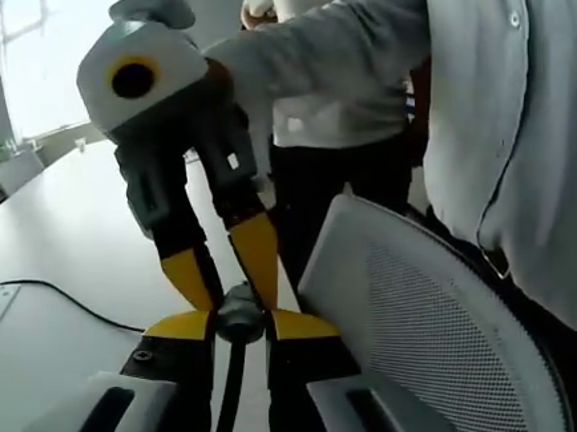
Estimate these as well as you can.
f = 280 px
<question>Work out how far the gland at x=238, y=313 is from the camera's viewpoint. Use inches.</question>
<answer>4.8 in</answer>
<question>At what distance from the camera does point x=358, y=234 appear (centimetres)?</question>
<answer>32.2 cm</answer>
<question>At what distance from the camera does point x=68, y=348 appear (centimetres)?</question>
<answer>29.3 cm</answer>
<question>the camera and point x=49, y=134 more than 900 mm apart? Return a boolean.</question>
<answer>True</answer>
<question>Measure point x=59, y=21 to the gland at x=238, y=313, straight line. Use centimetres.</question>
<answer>288.1 cm</answer>
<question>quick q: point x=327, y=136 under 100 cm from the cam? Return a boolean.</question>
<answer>True</answer>
